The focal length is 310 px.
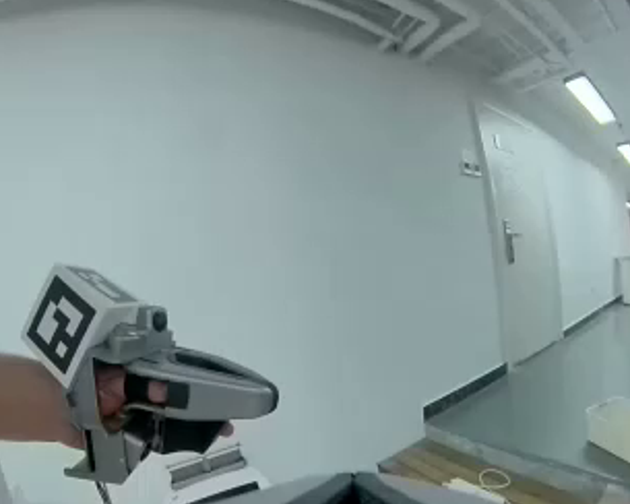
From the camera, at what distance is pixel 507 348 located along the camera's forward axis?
1930mm

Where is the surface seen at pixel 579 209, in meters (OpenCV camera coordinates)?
(3.177, -0.688, 3.080)

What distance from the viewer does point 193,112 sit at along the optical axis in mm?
1270

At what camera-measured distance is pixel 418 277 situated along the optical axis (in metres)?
1.62

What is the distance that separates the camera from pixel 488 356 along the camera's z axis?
5.970 feet

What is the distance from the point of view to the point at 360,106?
1.66m

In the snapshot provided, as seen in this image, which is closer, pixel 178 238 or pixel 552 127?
pixel 178 238

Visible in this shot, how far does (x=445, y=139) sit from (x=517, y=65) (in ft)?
3.70

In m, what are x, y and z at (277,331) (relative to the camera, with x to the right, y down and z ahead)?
(-0.156, 0.317, 1.236)

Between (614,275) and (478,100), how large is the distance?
13.287 ft

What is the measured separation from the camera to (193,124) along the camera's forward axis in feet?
4.14

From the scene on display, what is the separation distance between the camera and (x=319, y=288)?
4.446ft

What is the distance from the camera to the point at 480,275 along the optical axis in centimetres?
189.6

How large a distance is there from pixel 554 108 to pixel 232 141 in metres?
3.91

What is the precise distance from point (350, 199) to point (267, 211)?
1.368 ft

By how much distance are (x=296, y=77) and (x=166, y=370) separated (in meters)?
1.62

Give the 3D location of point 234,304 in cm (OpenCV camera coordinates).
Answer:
(-31.5, 19.6, 119.2)

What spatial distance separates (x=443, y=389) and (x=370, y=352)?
0.59 metres

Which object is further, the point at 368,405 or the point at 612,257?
the point at 612,257

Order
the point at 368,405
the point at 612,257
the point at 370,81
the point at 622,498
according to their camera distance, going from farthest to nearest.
the point at 612,257 → the point at 370,81 → the point at 368,405 → the point at 622,498

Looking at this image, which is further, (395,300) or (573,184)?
(573,184)

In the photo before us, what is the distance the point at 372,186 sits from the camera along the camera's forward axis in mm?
1591

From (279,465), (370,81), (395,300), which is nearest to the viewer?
(279,465)
